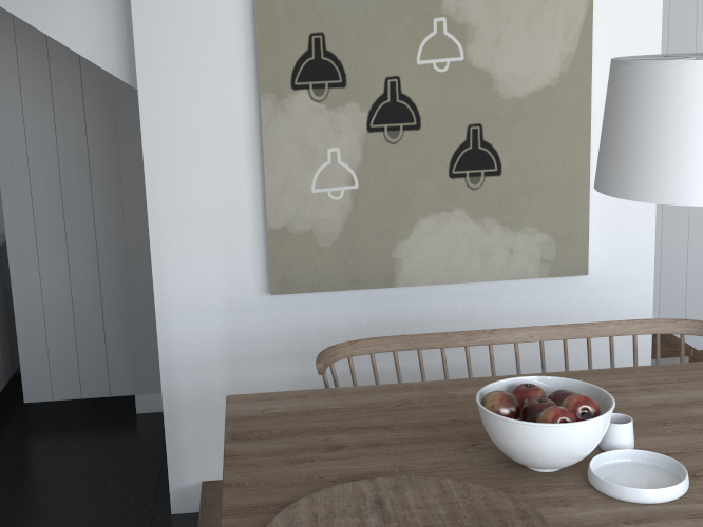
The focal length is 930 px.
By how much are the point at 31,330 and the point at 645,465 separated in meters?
3.60

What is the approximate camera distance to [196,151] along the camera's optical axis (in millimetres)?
3612

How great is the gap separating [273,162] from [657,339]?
1.54m

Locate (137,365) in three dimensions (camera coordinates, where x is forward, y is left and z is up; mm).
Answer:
(5004, 1152, -549)

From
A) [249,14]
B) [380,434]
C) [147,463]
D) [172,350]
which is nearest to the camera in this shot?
[380,434]

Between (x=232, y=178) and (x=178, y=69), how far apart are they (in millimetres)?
468

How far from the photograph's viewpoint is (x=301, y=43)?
3.51 meters

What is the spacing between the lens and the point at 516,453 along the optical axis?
211cm

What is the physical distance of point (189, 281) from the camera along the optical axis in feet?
12.2

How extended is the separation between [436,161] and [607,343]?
1096 millimetres

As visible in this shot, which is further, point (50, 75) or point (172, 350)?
point (50, 75)

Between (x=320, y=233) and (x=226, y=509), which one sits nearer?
(x=226, y=509)

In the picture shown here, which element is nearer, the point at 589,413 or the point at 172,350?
the point at 589,413

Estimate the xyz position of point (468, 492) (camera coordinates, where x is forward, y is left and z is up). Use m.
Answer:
(2.05, -0.26, -0.50)

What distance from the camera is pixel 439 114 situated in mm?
3633

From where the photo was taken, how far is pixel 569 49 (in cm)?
364

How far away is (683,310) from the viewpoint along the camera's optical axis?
5.30 metres

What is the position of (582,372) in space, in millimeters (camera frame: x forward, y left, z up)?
(2839, -695, -329)

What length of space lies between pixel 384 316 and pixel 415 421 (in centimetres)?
135

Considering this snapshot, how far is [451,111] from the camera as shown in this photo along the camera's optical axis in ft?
11.9

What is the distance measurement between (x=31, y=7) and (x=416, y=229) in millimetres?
1741

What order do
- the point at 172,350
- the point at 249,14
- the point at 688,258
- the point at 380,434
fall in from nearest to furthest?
the point at 380,434, the point at 249,14, the point at 172,350, the point at 688,258

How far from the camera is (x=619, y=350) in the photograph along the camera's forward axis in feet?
13.1
